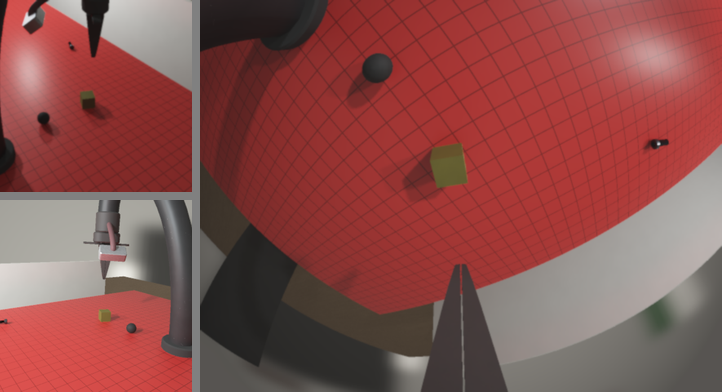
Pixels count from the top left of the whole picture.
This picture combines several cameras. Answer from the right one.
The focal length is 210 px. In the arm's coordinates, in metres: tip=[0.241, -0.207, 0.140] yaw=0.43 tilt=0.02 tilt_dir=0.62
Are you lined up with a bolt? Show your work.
Bolt: pixel (658, 143)
Going straight down, the gripper lands at: (457, 182)
Offset right in the picture ~ 0.283 m
Offset up in the picture ~ 0.051 m
Picture right, in the arm's axes = (cos(yaw), sin(yaw)) = (cos(0.43), sin(0.43)) = (0.909, 0.417)
Picture up, in the arm's axes = (-sin(yaw), cos(yaw)) = (-0.417, 0.909)
Move = offset right * picture right + offset up * picture up = 0.283 * (0.909, 0.417) + 0.051 * (-0.417, 0.909) = (0.236, 0.164) m
Target = tip + move = (0.241, -0.207) + (0.236, 0.164) = (0.477, -0.043) m
Length of the move = sqrt(0.236**2 + 0.164**2) = 0.287 m
Lined up (within 0.02 m)? 0.287 >= 0.02, so no
